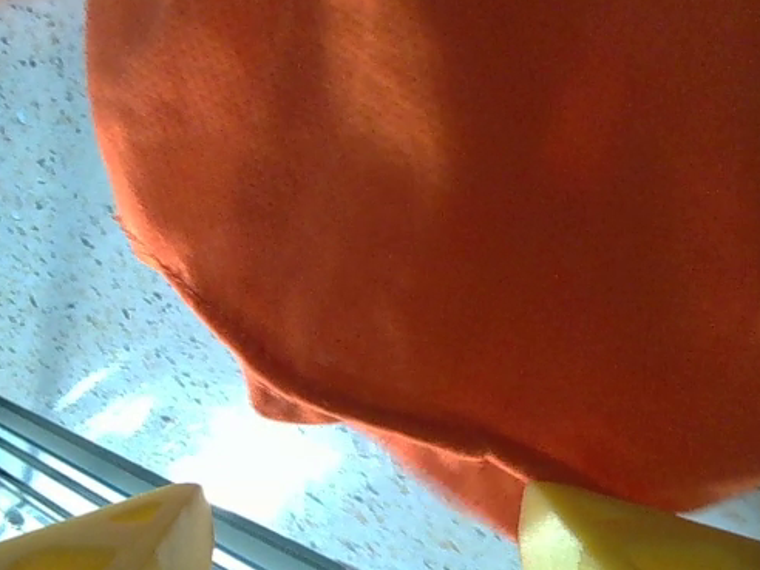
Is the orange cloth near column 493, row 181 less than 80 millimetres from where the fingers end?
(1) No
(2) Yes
2
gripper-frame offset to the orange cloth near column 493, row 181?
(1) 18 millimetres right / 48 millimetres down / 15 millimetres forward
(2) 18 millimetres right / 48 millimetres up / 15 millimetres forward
2
